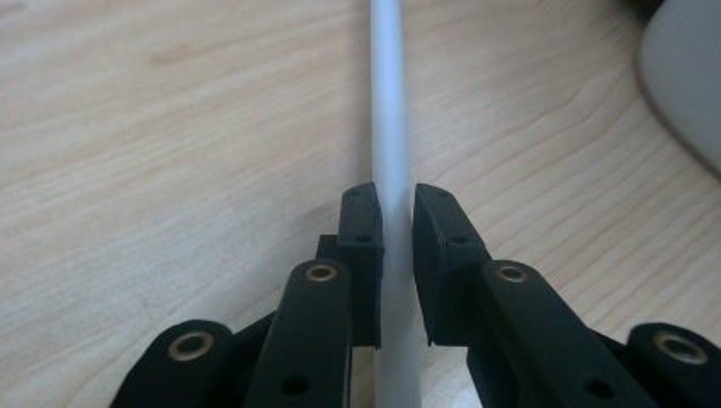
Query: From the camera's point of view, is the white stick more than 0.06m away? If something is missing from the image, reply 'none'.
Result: yes
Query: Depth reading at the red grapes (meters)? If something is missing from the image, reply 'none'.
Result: none
